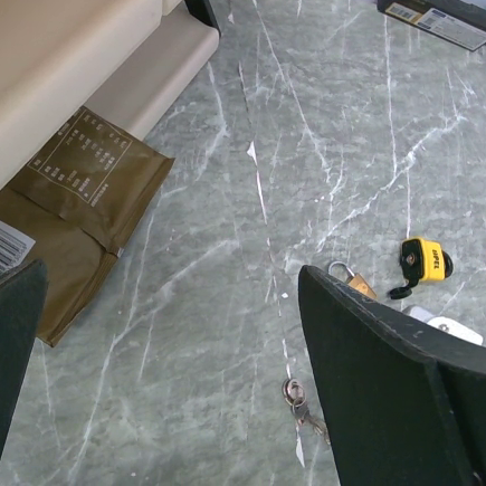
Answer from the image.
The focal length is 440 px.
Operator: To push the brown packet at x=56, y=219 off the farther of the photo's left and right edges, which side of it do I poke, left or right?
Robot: Left
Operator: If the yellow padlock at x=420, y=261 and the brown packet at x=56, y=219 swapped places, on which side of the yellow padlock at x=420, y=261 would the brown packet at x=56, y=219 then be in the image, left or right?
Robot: Right
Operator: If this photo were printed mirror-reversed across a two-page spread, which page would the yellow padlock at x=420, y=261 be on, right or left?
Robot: Left
